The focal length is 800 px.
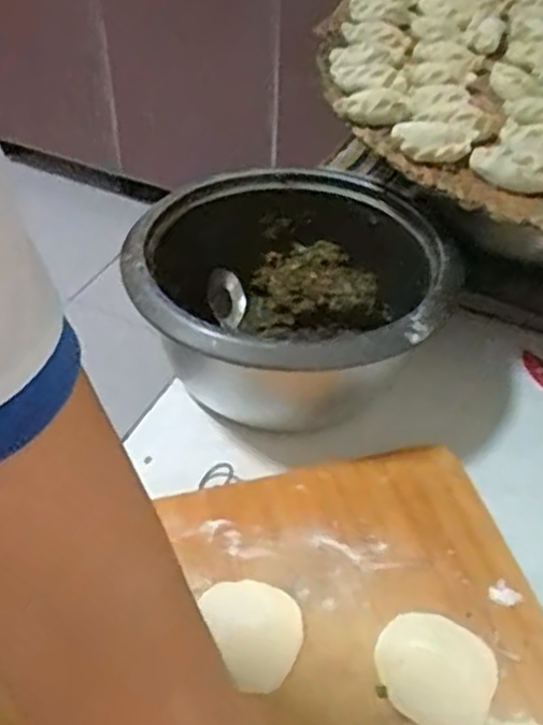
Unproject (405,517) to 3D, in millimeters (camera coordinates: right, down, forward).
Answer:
(93, 108, 555)

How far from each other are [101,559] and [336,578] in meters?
0.281

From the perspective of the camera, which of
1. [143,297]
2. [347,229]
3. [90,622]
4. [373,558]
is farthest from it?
[347,229]

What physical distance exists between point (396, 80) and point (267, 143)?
1.210 m

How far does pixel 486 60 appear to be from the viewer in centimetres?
70.6

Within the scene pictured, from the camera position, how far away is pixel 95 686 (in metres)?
0.270

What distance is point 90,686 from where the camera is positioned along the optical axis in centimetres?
27.0

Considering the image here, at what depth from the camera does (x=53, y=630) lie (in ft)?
0.881

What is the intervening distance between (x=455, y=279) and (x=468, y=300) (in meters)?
0.025

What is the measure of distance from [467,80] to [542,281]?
0.179 meters

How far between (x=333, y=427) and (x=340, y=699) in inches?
8.43

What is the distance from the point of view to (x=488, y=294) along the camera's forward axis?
0.738 meters

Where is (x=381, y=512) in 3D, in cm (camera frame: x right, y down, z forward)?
(7.6, 10.4, 55.7)

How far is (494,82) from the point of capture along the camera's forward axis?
0.673 meters

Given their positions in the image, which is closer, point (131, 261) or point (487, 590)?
point (487, 590)

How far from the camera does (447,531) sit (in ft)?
1.797

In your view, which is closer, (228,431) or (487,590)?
(487,590)

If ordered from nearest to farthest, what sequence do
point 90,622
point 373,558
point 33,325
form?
1. point 33,325
2. point 90,622
3. point 373,558

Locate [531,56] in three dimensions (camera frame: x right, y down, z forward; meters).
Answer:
(0.225, -0.265, 0.707)

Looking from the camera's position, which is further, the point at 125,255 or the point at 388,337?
the point at 125,255

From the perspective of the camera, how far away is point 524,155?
22.03 inches

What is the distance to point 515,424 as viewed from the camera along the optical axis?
2.141 ft

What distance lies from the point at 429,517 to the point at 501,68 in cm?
38.2
